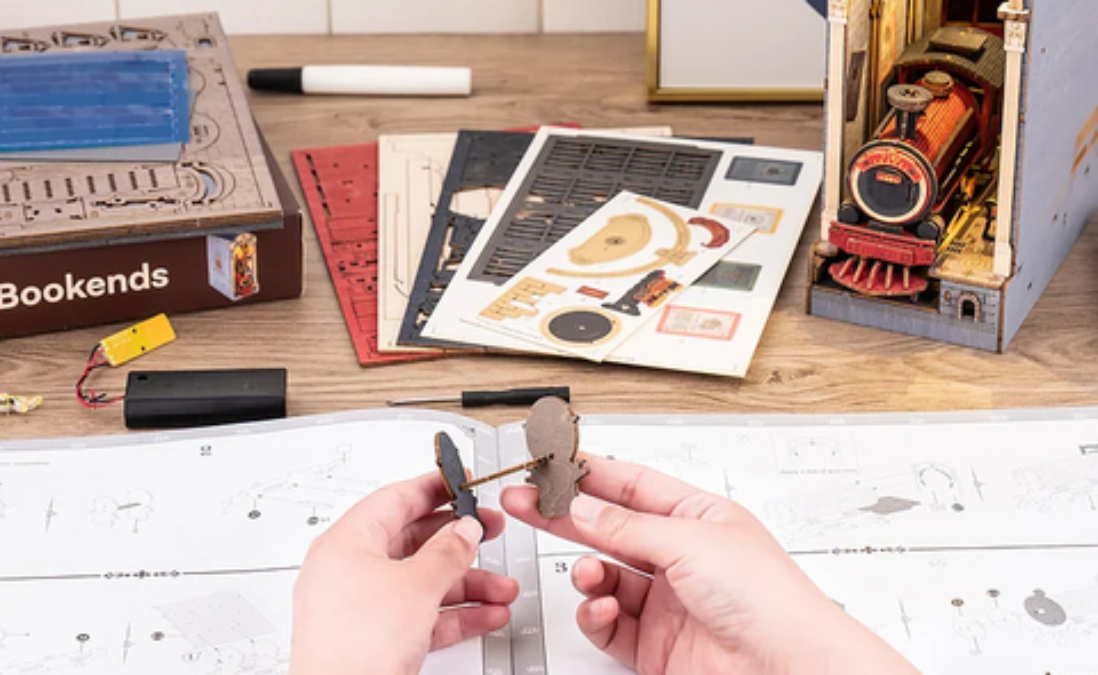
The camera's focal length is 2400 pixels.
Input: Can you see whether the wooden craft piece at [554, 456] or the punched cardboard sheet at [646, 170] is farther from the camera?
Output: punched cardboard sheet
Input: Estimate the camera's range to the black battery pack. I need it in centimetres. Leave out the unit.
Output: 97.4
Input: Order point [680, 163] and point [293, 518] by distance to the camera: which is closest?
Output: point [293, 518]
